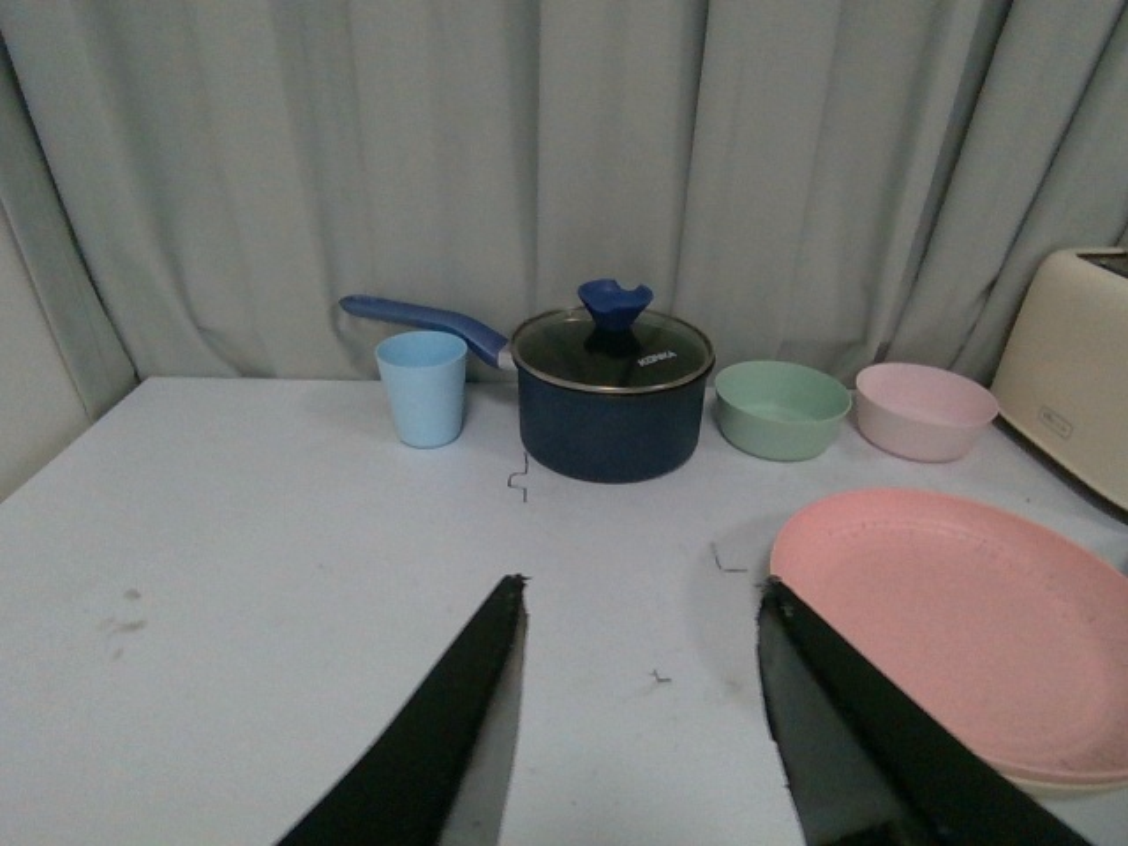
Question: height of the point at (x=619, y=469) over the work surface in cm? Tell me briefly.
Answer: It's 1.9 cm up.

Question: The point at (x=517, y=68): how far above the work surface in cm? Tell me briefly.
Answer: Its height is 29.6 cm.

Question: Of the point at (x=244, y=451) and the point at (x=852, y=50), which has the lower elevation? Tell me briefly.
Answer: It's the point at (x=244, y=451).

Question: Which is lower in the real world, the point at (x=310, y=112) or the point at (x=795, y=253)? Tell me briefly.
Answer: The point at (x=795, y=253) is lower.

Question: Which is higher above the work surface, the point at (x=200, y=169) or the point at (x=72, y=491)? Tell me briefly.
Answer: The point at (x=200, y=169) is higher.

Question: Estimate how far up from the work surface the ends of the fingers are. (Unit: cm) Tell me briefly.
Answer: I'd estimate 25.6 cm.

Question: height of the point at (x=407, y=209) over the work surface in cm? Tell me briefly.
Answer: It's 18.8 cm up.

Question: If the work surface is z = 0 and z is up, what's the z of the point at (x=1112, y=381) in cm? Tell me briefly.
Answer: It's 9.4 cm up.

